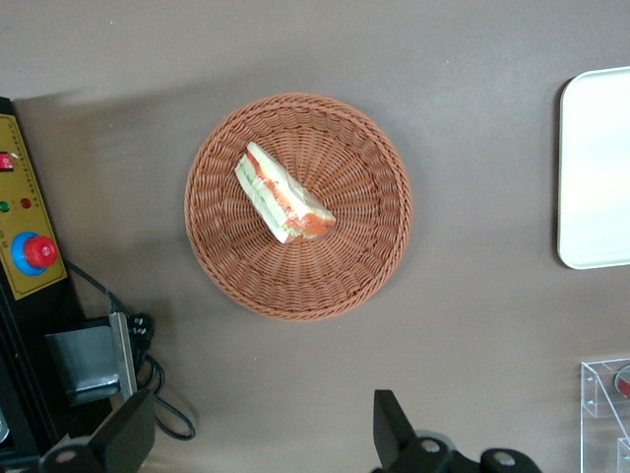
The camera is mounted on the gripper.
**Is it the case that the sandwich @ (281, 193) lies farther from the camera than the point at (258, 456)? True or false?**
False.

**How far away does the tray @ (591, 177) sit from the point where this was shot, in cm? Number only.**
52.2

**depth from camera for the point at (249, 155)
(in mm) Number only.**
490

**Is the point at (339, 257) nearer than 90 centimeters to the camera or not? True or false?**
True.

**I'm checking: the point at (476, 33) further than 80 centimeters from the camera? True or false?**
False.

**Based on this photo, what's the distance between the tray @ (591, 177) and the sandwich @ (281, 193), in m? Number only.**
0.428

